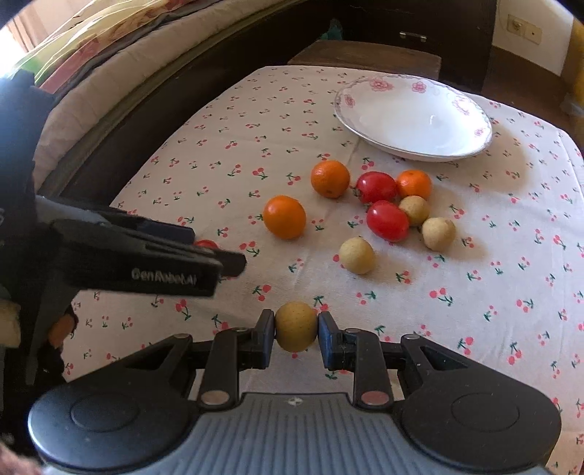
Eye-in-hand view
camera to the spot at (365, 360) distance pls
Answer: 7.6 centimeters.
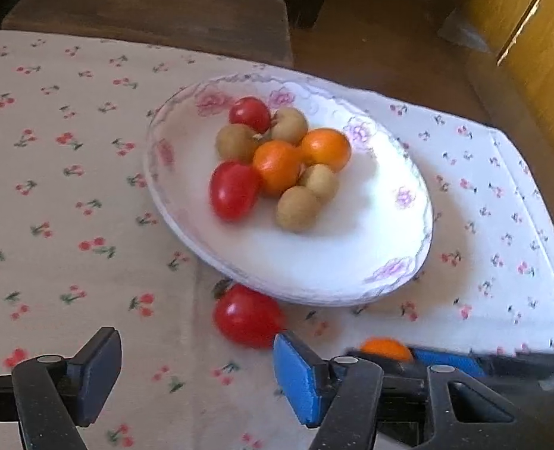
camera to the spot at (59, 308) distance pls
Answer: 20.2 centimeters.
